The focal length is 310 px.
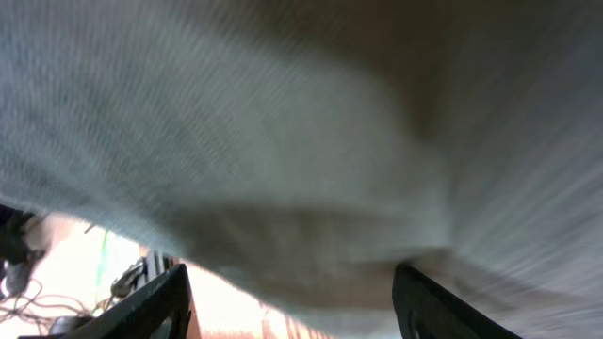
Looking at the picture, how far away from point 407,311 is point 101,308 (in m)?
0.488

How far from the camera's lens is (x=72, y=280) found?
0.484m

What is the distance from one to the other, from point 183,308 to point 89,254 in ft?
1.705

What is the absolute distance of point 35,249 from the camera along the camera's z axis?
570 millimetres

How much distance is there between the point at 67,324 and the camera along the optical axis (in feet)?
1.376

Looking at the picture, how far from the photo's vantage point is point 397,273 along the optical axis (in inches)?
3.68

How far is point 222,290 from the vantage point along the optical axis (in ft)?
1.179

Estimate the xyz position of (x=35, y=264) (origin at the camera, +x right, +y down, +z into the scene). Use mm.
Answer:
(-477, 173, 549)

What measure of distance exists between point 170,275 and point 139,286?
0.380 metres

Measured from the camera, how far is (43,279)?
20.36 inches

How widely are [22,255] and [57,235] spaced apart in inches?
3.21

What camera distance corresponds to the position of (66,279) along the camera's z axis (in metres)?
0.491

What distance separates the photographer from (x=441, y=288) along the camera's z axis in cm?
7.5

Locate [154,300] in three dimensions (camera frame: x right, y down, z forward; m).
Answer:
(-0.033, 0.031, 0.071)

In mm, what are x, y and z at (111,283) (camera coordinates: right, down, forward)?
(-269, 166, 436)

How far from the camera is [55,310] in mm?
470
